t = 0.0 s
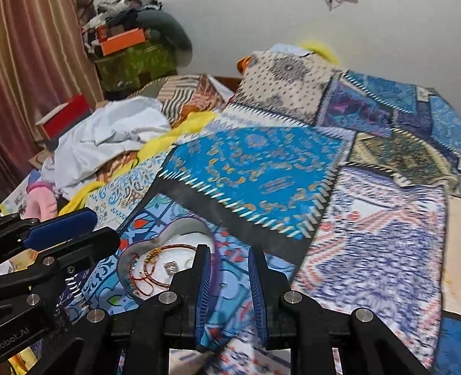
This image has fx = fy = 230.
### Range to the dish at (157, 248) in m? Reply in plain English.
It's 0.218 metres away.

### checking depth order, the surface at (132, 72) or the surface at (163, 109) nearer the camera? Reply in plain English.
That would be the surface at (163, 109).

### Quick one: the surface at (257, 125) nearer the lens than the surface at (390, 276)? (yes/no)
No

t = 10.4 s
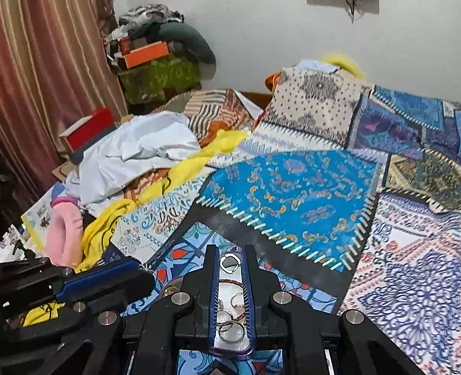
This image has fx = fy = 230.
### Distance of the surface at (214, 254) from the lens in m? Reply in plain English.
0.114 metres, roughly.

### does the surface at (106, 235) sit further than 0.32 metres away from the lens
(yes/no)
Yes

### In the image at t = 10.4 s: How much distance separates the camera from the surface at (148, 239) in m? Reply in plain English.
Looks like 0.317 metres.

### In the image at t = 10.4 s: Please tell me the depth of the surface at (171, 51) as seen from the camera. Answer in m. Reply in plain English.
1.298 metres from the camera.

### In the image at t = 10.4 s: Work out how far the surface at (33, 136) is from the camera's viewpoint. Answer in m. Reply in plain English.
Depth: 1.112 metres.

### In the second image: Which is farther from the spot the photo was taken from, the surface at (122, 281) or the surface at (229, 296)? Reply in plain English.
The surface at (229, 296) is further away.

